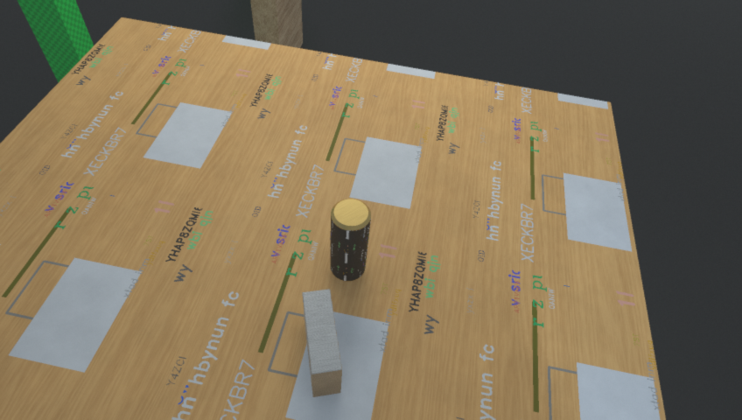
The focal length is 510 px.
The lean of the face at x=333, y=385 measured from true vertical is 0°.
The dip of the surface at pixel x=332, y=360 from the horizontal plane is 0°.
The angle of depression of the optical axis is 51°.
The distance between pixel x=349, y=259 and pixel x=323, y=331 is 12.0 cm.
